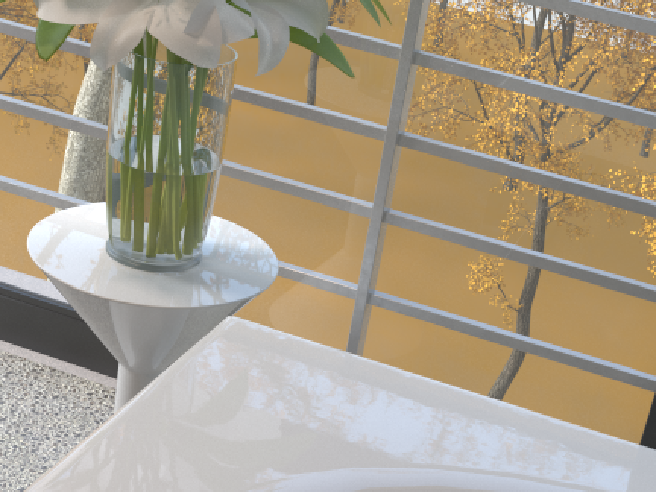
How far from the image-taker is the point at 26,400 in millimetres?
2233

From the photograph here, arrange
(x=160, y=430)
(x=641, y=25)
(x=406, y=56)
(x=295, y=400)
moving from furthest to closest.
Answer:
(x=406, y=56) > (x=641, y=25) > (x=295, y=400) > (x=160, y=430)

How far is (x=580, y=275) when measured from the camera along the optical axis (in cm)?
505

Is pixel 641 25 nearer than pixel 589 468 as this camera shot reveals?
No

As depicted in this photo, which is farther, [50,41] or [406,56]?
[406,56]

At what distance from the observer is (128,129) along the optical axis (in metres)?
1.57

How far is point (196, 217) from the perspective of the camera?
1622 millimetres

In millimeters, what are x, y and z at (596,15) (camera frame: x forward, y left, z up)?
(5169, -1030, 882)

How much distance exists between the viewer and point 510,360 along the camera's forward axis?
61142 mm

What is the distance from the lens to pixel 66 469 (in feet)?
3.88

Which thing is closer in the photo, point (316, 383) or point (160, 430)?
point (160, 430)

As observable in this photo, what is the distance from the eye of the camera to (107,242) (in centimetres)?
168

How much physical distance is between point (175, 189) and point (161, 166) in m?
0.03

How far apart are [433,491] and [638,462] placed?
237 mm

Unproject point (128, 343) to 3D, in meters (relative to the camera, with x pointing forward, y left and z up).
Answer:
(1.65, 0.24, -0.12)

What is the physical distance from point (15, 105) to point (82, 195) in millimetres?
9602

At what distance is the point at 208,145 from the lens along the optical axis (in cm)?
158

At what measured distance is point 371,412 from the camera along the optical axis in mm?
1354

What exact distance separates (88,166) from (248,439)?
1421 cm

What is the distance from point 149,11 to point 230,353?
36 centimetres

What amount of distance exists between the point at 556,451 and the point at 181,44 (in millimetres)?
557

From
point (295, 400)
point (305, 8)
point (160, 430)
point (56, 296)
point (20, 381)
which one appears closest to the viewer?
point (160, 430)

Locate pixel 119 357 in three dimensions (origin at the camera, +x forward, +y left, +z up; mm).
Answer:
(1703, 261, -141)
